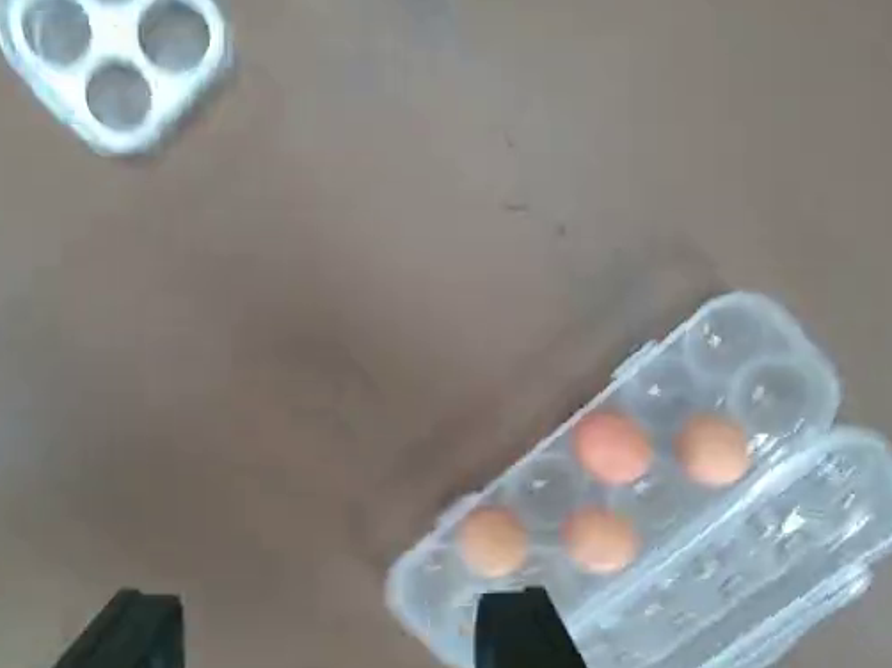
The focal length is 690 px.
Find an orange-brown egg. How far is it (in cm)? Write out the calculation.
Position in the image: (493, 540)
Edge pixels: (476, 508), (509, 575)
Size in the image = √((509 - 476)² + (575 - 508)²) = 75 px
Physical size ≈ 4.6 cm
Depth = focal length · physical size / size in the image = 690 · 4.6 / 75 = 42.3 cm
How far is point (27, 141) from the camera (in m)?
0.418
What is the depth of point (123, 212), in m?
0.429
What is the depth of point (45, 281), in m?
0.442
